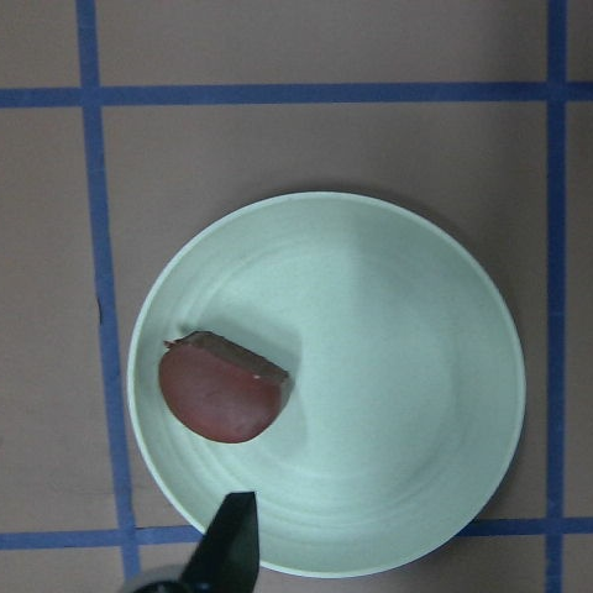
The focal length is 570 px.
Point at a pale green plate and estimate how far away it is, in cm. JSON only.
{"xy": [389, 445], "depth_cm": 31.4}
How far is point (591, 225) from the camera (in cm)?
30.5
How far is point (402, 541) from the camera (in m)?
0.31
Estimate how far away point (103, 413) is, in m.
0.31
